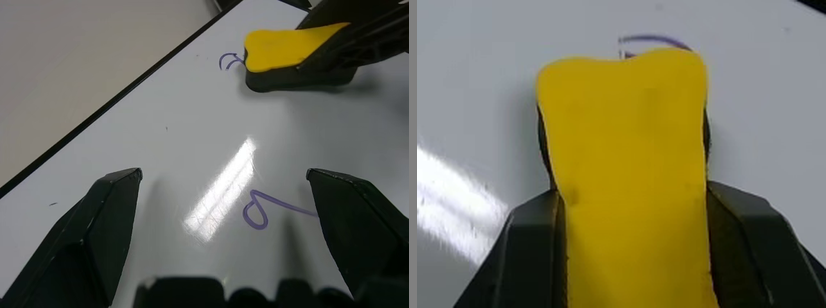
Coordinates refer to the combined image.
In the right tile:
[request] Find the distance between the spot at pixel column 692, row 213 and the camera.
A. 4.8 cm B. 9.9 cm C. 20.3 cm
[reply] B
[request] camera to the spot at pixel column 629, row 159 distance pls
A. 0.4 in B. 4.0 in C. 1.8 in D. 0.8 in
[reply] B
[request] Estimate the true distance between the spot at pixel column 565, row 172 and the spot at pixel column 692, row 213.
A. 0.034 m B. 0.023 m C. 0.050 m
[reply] B
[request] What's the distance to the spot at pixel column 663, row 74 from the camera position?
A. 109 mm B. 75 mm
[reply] A
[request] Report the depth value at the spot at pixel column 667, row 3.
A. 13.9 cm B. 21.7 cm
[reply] A
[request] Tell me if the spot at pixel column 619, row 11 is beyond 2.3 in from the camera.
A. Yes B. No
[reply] A
